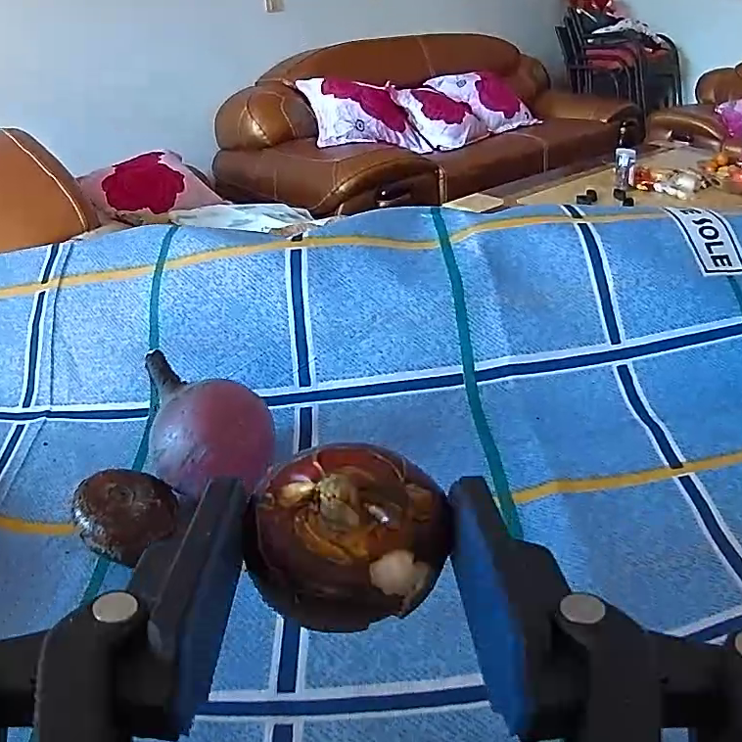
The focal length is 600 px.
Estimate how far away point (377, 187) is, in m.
2.03
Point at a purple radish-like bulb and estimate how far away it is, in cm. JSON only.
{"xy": [213, 430], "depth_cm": 21.3}
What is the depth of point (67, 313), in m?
0.32
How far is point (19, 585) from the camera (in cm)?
19.8
